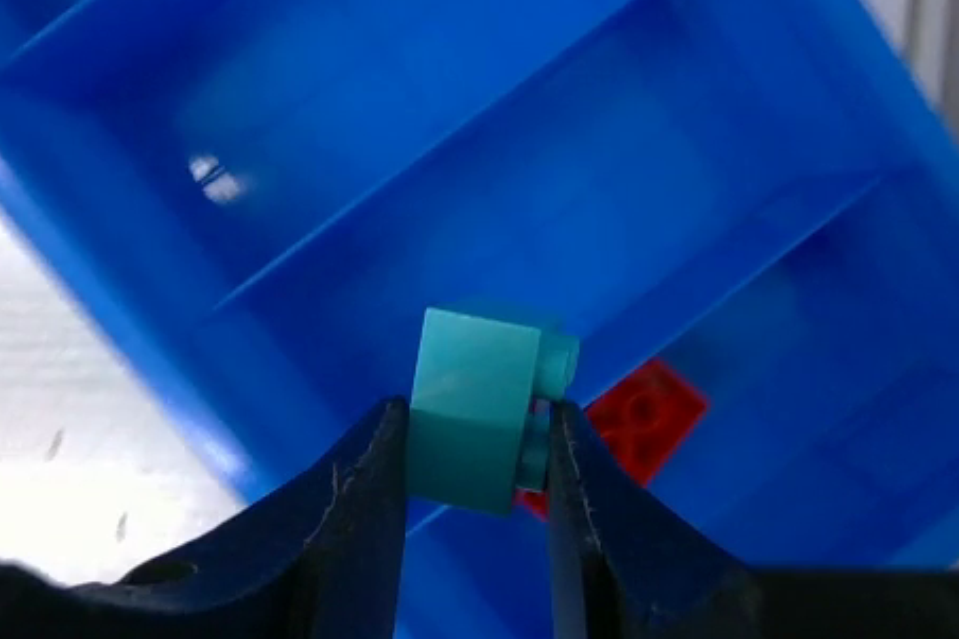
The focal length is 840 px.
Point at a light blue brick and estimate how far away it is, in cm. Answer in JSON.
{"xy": [480, 408], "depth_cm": 13.6}
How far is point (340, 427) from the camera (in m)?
0.28
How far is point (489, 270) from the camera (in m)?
0.29
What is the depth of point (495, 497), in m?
0.14
